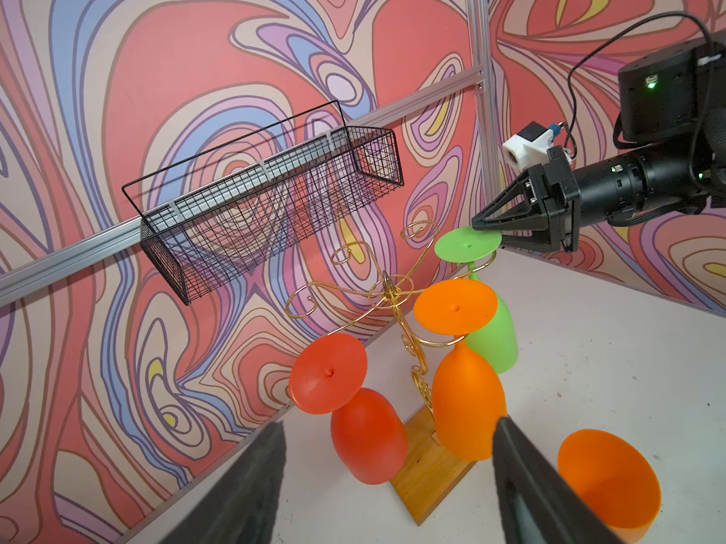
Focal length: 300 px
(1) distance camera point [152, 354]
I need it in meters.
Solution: 0.562 m
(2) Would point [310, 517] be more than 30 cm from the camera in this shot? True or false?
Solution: true
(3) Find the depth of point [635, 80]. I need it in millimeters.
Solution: 243 mm
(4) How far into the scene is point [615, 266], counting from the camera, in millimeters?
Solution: 708 mm
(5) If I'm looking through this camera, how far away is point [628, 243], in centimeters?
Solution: 65.3 cm
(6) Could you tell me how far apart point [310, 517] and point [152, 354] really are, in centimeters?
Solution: 37.7 cm
